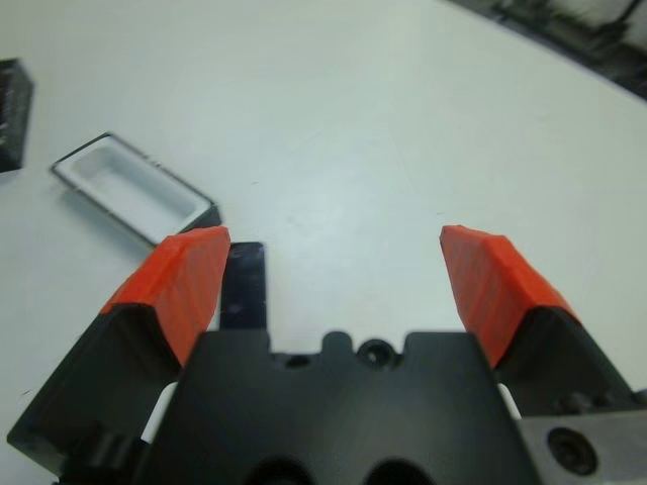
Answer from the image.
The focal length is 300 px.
What depth would a depth sensor at the camera report for the box @ (134, 188)? Answer: The estimated depth of the box @ (134, 188) from the camera is 21.3 cm.
What depth would a depth sensor at the camera report for the spot at (367, 288)? Answer: The estimated depth of the spot at (367, 288) from the camera is 20.5 cm.
What depth would a depth sensor at the camera report for the spot at (619, 230)? Answer: The estimated depth of the spot at (619, 230) from the camera is 27.1 cm.
What depth would a depth sensor at the camera report for the spot at (426, 326)? Answer: The estimated depth of the spot at (426, 326) from the camera is 19.8 cm.
What depth would a depth sensor at the camera report for the spot at (257, 220)? Answer: The estimated depth of the spot at (257, 220) from the camera is 21.8 cm.
What depth would a depth sensor at the camera report for the spot at (81, 134)? Answer: The estimated depth of the spot at (81, 134) from the camera is 23.2 cm.
Compute the depth difference, the spot at (51, 24) minus the spot at (193, 245). Answer: Behind the spot at (193, 245), at a greater camera distance, sits the spot at (51, 24), by 20.3 cm.
